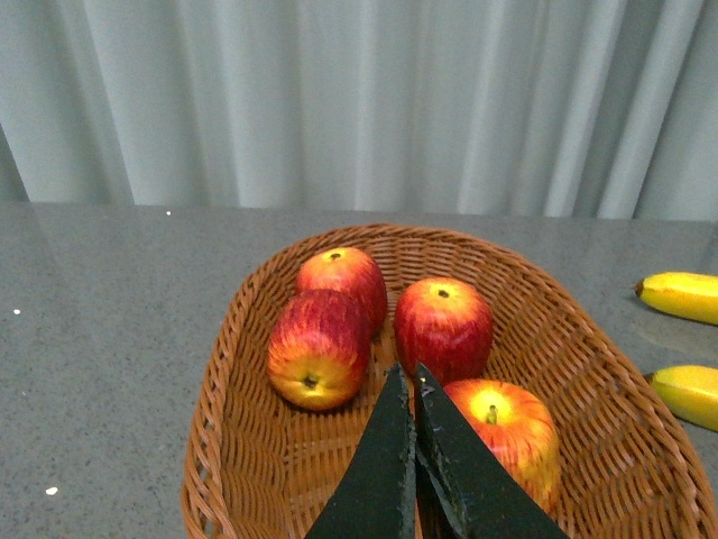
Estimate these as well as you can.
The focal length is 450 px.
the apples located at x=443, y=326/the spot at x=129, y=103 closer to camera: the apples located at x=443, y=326
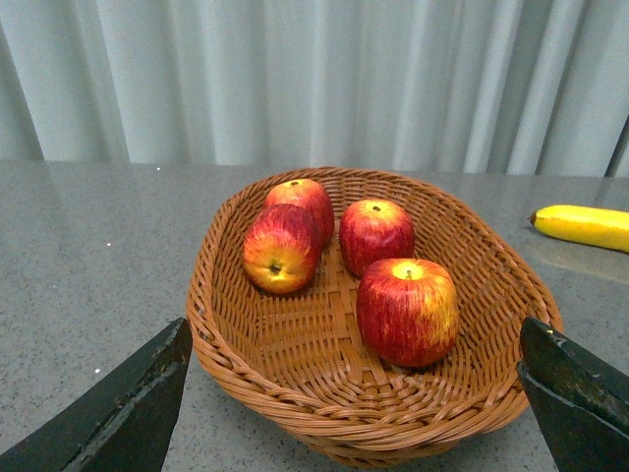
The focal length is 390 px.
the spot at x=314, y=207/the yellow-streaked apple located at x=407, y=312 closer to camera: the yellow-streaked apple located at x=407, y=312
